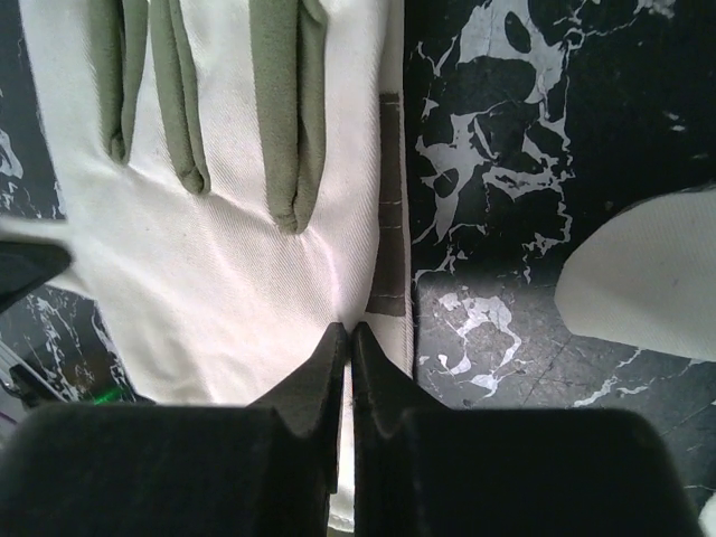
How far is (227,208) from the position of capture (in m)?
0.16

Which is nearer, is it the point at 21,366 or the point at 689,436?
the point at 689,436

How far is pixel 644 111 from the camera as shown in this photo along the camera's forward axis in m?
0.10

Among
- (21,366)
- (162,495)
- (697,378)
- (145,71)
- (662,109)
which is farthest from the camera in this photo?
(21,366)

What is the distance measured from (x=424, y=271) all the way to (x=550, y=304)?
42mm

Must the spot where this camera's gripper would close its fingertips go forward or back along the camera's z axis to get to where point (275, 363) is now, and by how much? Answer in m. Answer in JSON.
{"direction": "forward", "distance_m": 0.036}

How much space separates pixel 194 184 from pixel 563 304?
13.0cm

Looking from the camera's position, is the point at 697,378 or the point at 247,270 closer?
the point at 697,378

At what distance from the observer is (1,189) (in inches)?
11.84

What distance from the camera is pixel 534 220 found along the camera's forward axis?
0.12 meters

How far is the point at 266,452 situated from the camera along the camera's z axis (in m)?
0.03

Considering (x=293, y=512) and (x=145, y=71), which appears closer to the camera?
(x=293, y=512)

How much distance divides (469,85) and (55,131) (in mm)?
173

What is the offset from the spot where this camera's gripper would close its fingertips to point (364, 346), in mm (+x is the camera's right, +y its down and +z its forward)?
(4, 0, -34)

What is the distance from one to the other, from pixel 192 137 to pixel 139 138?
3.2 cm

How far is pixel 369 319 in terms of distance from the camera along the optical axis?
0.16 meters

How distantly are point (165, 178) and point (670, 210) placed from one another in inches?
6.39

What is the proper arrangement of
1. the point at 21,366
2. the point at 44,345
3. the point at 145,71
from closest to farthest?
the point at 145,71, the point at 44,345, the point at 21,366

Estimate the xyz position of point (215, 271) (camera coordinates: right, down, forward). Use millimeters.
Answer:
(-56, -1, 172)

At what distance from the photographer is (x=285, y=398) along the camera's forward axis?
0.08 m

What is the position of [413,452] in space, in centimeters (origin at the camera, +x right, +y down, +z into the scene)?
(0.4, 1.3, 3.1)

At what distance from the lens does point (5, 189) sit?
299 millimetres

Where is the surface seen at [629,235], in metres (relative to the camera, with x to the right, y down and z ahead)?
(0.067, -0.009, 0.107)

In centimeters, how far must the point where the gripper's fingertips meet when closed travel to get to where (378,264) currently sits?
2.5

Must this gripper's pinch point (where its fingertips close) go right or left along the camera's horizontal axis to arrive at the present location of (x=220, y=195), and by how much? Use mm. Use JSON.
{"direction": "left", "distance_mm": 47}

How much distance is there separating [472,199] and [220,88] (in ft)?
0.29

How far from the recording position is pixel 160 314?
8.05 inches
